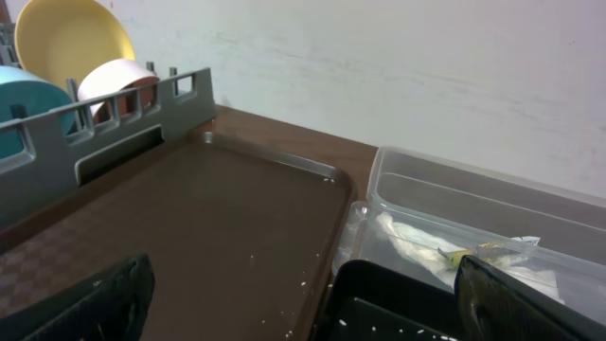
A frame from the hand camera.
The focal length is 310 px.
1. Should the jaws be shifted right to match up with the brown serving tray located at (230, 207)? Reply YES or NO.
NO
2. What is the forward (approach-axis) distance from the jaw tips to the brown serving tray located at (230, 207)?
25.7 cm
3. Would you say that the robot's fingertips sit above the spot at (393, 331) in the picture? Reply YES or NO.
YES
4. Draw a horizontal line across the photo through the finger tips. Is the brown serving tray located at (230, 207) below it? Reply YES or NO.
NO
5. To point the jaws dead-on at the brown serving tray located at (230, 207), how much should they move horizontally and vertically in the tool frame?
left: 8.9 cm / down: 13.2 cm
